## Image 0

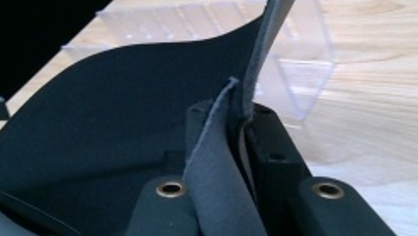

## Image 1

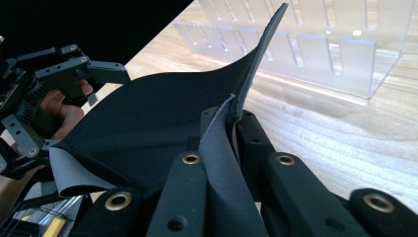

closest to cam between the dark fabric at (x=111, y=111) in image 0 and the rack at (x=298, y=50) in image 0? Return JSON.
{"answer": "dark fabric"}
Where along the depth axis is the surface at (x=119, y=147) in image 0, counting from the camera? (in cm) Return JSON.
{"answer_cm": 18.1}
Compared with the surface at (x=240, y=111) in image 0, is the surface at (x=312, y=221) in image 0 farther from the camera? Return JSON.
{"answer": false}
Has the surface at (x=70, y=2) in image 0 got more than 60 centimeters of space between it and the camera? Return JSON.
{"answer": true}
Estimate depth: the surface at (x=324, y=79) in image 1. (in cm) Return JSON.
{"answer_cm": 22.3}
